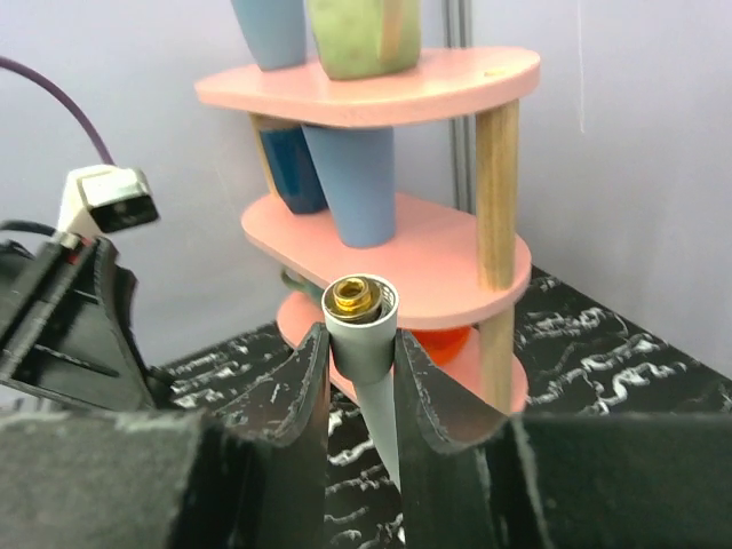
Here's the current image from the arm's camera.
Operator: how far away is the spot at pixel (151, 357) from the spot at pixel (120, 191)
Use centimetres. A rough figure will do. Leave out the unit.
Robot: 45
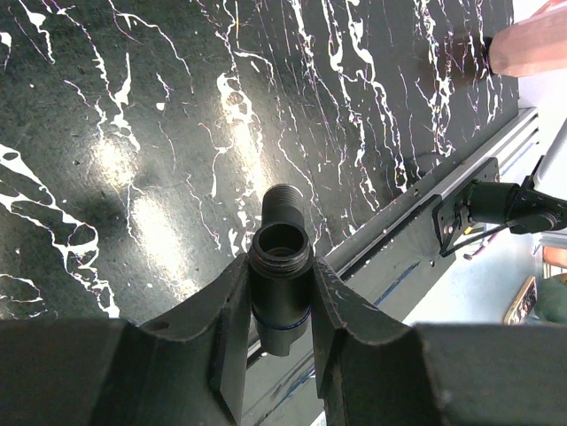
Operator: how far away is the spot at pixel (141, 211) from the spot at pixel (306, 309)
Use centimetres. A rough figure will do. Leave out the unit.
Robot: 17
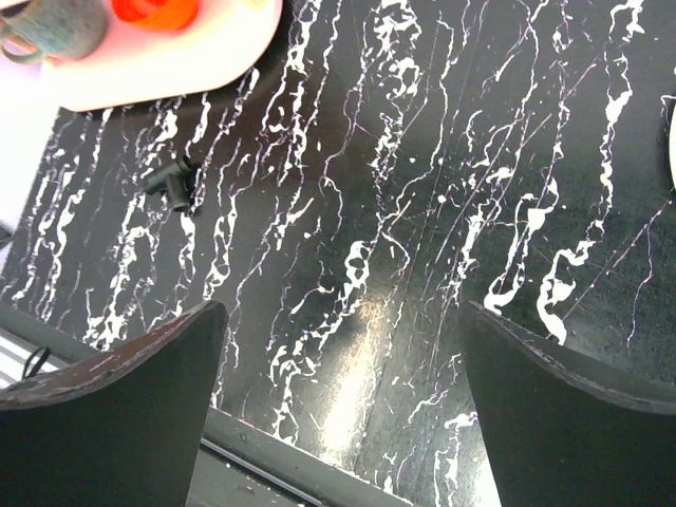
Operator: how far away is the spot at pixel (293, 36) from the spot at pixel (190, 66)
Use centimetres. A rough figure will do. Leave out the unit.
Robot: 13
